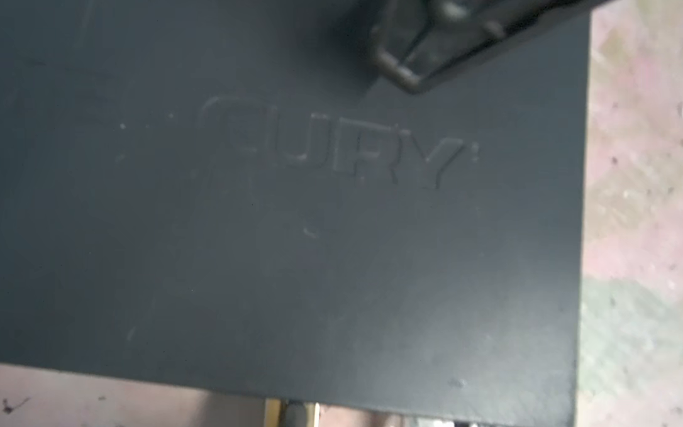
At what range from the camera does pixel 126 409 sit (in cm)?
9.4

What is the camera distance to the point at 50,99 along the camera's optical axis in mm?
82

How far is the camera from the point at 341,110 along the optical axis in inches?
3.69

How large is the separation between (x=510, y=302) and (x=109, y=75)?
0.321ft

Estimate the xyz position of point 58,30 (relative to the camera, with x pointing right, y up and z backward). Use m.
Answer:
(-0.061, 0.037, -0.085)

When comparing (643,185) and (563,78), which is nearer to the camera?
(563,78)

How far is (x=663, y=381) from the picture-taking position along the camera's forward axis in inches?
5.37

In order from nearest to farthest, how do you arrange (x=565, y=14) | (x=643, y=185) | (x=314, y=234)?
(x=565, y=14), (x=314, y=234), (x=643, y=185)

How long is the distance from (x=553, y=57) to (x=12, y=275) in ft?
0.41

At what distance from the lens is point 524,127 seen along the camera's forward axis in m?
0.10

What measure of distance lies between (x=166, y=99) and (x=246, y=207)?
2.8 centimetres

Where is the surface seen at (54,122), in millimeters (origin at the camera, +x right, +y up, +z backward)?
(-60, 18, -82)

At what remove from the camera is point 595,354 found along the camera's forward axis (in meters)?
0.13

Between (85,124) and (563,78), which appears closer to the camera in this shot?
(85,124)

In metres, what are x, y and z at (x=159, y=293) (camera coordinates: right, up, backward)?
(-0.037, -0.015, -0.079)

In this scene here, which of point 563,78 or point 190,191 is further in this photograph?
point 563,78

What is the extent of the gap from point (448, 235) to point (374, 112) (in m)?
0.03

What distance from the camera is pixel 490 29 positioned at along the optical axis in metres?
0.07

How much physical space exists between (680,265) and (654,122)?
42 millimetres

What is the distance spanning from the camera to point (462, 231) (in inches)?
3.77

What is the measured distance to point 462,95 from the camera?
0.325 ft

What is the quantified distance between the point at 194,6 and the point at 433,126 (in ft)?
0.19

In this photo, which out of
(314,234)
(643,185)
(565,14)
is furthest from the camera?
(643,185)
